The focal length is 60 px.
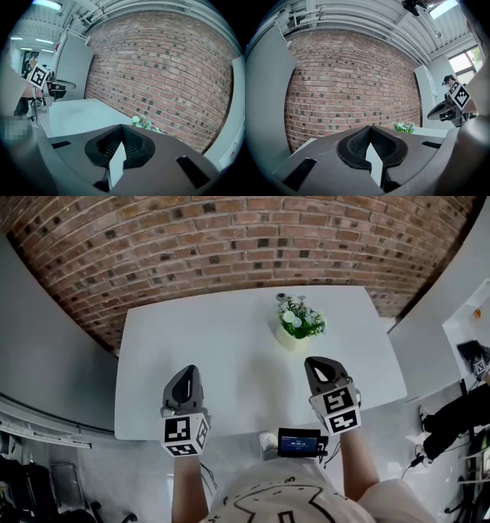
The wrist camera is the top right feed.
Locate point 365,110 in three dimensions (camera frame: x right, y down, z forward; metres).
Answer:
(-0.034, 0.133, 0.587)

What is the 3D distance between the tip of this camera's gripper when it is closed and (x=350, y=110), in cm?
46.6

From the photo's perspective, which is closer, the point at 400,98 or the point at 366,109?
the point at 366,109

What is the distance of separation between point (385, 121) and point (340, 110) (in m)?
0.504

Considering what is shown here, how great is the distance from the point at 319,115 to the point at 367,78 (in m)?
0.621

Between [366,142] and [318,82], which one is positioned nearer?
[366,142]

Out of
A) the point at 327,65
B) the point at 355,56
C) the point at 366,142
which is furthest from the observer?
the point at 355,56

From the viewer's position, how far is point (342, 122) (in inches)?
19.21

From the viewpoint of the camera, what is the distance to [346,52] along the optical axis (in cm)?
61.0

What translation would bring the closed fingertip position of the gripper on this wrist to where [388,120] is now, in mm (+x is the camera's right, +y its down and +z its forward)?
(234, 220, 561)

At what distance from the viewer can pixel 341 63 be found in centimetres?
56.8

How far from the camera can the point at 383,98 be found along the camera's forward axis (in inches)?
27.31

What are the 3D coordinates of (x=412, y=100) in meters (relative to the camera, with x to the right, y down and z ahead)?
(0.819, 0.041, 0.938)

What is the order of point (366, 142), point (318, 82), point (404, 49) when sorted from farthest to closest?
point (404, 49) > point (318, 82) > point (366, 142)

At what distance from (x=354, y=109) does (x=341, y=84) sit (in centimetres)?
28.5

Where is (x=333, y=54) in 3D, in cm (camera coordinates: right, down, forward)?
(-42.7, -52.9, 54.4)

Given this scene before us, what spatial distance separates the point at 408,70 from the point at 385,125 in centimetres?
123.4

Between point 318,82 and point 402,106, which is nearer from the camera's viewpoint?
point 318,82

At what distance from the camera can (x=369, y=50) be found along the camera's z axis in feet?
2.467

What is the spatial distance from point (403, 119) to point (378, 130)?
903mm

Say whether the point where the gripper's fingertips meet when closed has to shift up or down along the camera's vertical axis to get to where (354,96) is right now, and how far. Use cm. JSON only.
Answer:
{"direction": "up", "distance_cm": 7.0}

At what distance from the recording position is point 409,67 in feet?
3.714

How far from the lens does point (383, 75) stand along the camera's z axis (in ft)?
2.483

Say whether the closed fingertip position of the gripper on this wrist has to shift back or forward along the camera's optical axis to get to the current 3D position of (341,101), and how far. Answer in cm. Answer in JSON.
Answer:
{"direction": "forward", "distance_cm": 40.4}

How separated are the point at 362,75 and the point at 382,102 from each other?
40.2cm

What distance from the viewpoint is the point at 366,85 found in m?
0.636

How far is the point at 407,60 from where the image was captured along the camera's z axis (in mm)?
1206
